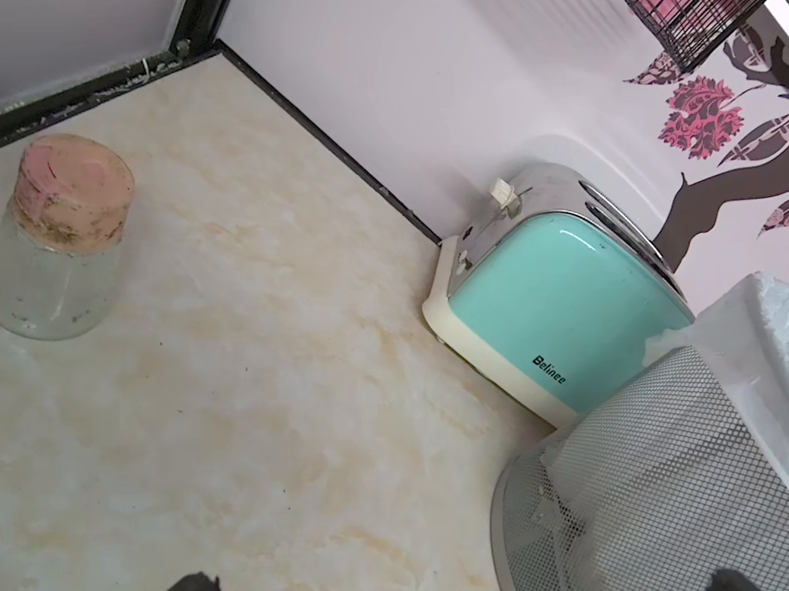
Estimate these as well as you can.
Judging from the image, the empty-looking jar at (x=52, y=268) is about 11.8 centimetres long.
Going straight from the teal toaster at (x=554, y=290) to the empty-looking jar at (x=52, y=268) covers 37.5 centimetres.
